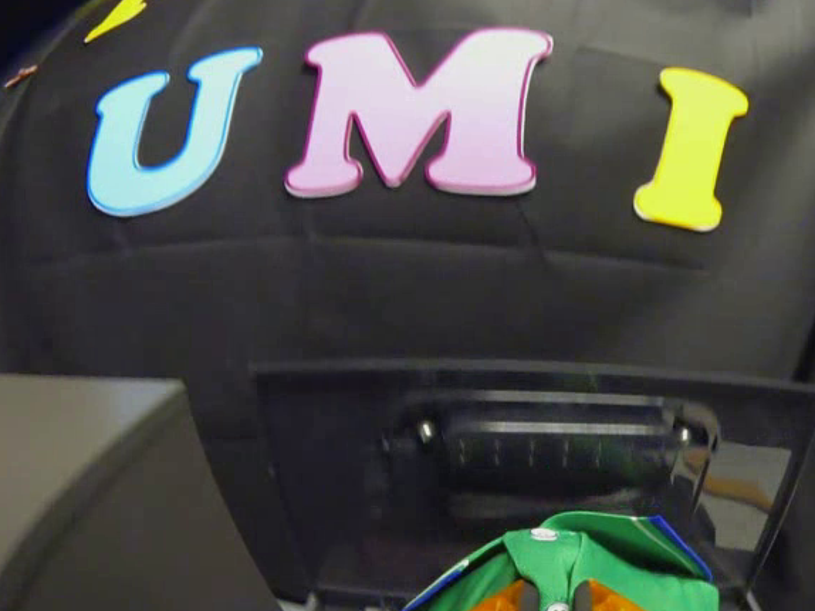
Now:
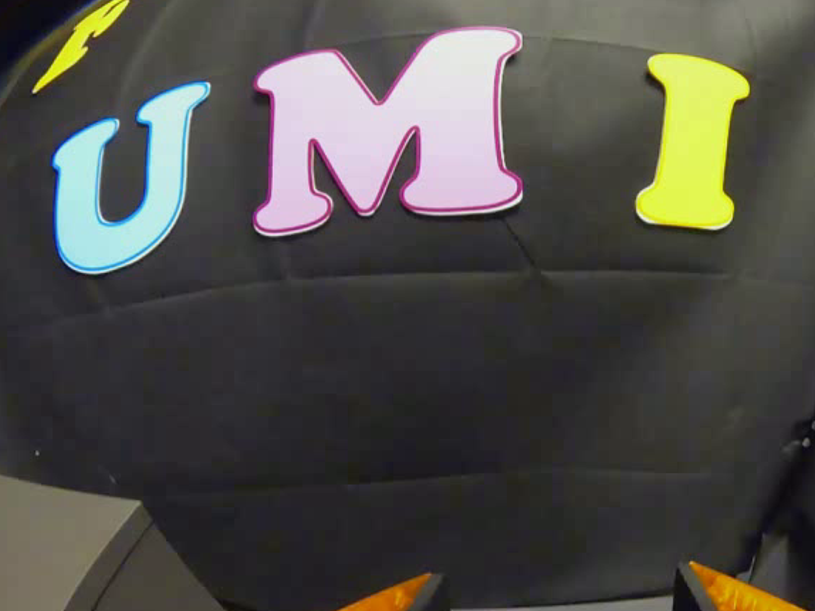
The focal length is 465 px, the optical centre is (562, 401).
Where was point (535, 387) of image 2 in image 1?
[525, 358]
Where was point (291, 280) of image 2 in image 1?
[312, 238]
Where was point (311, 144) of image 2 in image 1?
[351, 116]
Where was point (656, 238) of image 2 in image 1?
[649, 232]
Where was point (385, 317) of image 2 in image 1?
[395, 281]
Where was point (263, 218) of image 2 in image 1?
[295, 179]
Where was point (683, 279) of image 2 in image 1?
[670, 272]
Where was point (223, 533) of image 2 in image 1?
hidden
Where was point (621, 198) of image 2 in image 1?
[621, 193]
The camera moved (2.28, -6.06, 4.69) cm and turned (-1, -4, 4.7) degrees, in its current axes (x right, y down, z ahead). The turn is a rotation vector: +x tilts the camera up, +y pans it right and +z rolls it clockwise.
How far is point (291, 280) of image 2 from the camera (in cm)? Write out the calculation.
In image 1: (312, 238)
Lens distortion: too large to triangulate
Depth ~ 51.4 cm
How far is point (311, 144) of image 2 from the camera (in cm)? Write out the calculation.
In image 1: (351, 116)
Lens distortion: too large to triangulate
Depth ~ 43.2 cm
